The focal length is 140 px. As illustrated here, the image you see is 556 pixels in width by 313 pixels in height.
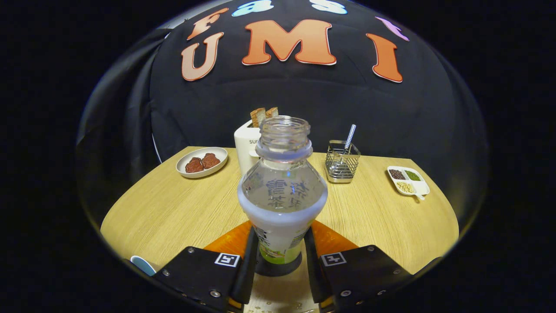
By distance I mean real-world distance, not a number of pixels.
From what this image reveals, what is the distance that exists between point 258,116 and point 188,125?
56.6cm

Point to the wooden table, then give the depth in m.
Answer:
[174,208], 0.247 m

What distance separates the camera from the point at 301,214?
7.6 cm

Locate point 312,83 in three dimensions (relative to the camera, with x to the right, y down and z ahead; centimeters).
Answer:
(10.5, -31.4, 41.6)

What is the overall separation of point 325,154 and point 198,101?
65.0cm

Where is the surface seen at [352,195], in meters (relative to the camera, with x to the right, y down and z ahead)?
(0.168, 0.092, 0.307)

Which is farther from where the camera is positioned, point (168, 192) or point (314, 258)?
point (168, 192)

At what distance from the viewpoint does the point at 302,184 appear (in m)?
0.081

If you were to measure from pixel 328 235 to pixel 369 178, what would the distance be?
34.9 centimetres

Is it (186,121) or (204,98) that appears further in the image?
(186,121)

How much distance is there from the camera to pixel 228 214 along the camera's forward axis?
0.841 ft

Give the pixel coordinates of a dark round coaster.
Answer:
[278, 267]

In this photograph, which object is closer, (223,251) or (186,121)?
(223,251)

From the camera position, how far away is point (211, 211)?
0.258 metres

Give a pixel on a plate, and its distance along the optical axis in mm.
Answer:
(201, 162), 433 mm

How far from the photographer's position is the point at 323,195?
0.086m

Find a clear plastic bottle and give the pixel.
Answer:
(282,191)

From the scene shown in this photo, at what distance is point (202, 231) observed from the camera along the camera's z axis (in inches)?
8.12

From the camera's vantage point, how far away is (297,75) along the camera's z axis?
40.9cm

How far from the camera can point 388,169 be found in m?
0.372

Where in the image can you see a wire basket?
(342, 163)

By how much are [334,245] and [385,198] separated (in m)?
0.295

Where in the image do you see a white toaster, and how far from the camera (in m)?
[246,145], 0.266 m
